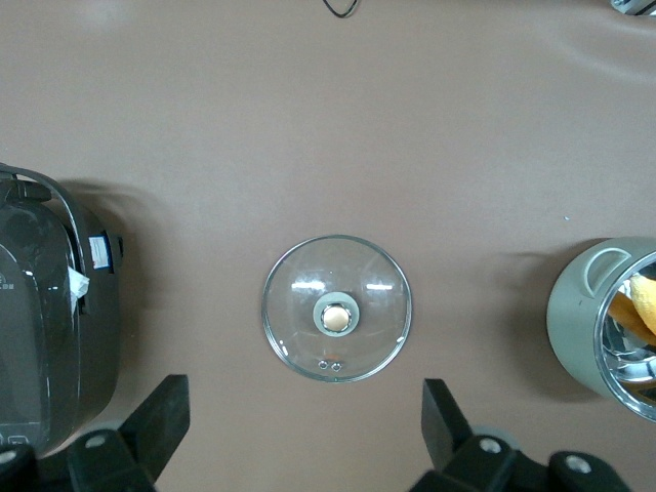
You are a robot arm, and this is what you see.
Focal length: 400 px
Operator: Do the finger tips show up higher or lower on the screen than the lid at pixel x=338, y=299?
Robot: lower
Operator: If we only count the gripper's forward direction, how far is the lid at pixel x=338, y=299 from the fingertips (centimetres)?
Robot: 43.2
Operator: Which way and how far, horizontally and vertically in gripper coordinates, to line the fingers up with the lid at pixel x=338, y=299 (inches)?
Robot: right: 0.8, down: 2.0
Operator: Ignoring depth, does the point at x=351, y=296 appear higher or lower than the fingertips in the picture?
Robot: higher
